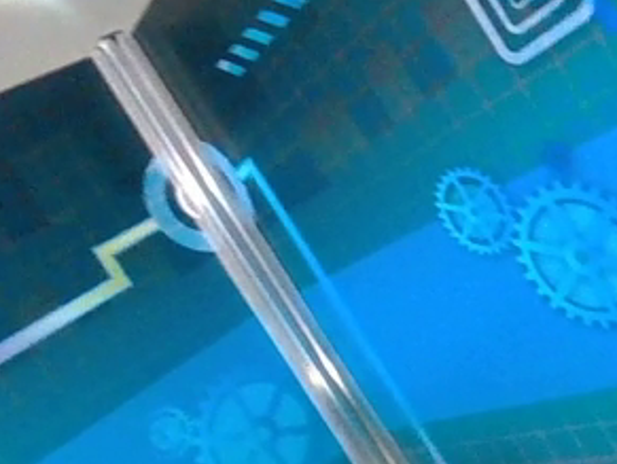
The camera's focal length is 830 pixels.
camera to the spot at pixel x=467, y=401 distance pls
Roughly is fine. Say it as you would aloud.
Eighty-one centimetres.
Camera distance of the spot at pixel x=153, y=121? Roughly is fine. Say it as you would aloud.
Ninety-four centimetres.
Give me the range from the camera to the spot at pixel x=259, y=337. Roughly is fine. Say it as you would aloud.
Ninety-four centimetres.
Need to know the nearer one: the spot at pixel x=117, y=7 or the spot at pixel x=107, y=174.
The spot at pixel x=107, y=174.
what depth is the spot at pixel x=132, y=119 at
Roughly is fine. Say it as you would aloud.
Ninety-five centimetres.
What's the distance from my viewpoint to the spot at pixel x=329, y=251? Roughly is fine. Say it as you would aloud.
Eighty-six centimetres.
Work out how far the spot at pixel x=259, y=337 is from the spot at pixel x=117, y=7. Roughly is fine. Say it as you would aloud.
Two hundred ninety centimetres.
